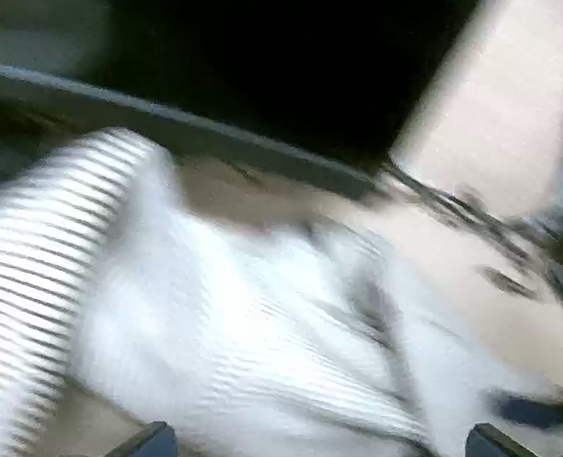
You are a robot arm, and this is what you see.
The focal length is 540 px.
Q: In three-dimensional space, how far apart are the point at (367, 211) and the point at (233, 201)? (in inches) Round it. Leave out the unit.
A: 6
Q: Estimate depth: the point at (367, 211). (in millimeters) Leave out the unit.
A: 501
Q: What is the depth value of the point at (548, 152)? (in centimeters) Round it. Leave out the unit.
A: 57
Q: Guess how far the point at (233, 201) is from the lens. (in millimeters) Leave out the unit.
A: 422
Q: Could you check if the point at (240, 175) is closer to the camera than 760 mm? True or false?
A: True
